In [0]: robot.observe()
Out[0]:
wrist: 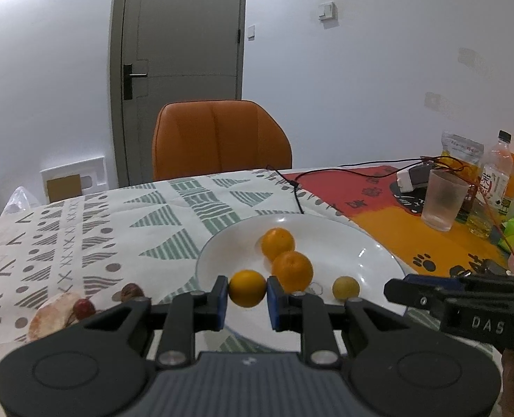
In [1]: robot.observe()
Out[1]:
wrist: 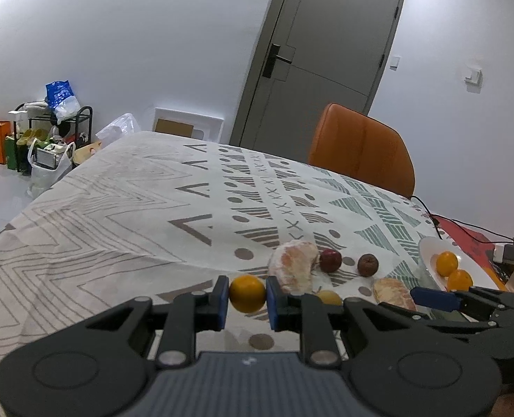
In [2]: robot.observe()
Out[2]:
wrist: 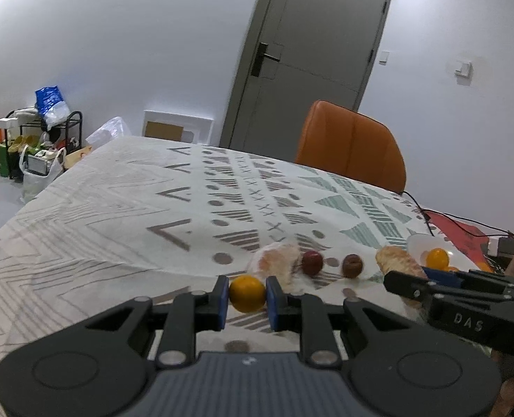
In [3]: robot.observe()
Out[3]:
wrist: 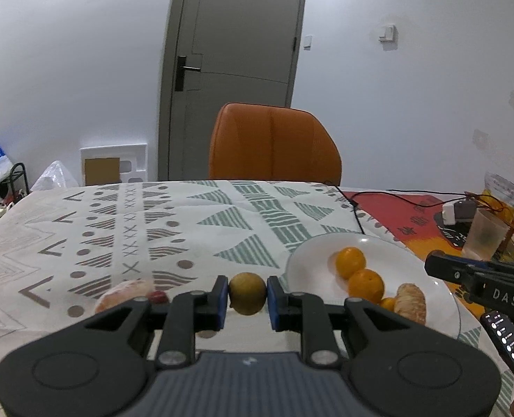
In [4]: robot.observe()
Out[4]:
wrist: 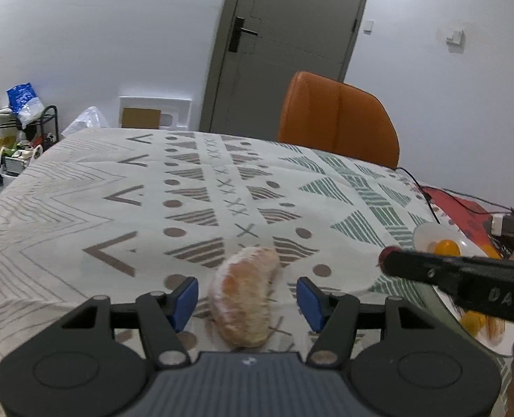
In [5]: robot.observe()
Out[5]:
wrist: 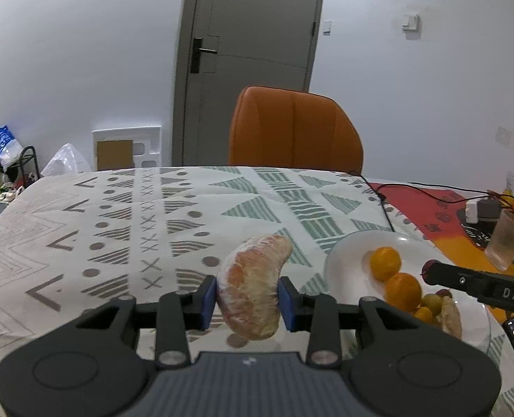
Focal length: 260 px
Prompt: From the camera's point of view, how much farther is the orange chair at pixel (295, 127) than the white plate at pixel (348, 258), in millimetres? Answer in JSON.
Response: {"result_mm": 538}

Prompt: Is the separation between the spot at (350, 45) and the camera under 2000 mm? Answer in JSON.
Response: {"result": true}

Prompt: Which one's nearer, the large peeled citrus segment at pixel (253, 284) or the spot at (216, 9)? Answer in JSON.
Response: {"result": "large peeled citrus segment at pixel (253, 284)"}

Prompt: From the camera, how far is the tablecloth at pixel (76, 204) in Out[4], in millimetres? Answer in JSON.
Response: {"result_mm": 213}

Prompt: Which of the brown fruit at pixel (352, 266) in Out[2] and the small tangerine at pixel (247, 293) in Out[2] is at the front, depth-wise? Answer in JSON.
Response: {"result": "small tangerine"}

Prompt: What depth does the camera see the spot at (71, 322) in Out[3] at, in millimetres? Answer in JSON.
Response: {"result_mm": 179}

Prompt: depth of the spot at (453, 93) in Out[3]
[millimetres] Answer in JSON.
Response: {"result_mm": 649}

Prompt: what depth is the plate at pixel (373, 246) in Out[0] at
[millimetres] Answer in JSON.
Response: {"result_mm": 280}

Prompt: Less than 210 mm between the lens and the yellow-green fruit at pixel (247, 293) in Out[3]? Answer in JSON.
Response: {"result": true}

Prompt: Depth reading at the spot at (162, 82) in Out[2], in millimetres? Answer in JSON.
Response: {"result_mm": 1440}

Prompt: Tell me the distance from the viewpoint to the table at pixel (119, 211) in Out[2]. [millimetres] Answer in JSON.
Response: {"result_mm": 248}

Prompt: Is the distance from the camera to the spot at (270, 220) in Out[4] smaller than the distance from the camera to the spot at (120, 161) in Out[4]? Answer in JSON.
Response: {"result": true}

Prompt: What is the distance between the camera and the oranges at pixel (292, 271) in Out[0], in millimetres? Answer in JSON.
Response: {"result_mm": 237}

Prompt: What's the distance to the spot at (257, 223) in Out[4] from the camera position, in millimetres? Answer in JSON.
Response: {"result_mm": 249}

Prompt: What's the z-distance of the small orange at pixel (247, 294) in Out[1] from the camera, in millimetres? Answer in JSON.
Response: {"result_mm": 127}

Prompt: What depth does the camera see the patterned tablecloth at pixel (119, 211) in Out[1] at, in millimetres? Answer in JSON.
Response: {"result_mm": 234}

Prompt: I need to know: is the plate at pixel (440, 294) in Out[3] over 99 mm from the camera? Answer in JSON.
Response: {"result": true}

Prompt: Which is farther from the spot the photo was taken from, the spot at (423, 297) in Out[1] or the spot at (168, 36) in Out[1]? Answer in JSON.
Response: {"result": "spot at (168, 36) in Out[1]"}

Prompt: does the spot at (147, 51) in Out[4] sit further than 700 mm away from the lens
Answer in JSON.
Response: {"result": true}

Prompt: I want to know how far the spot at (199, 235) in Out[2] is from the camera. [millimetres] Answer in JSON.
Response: {"result_mm": 250}

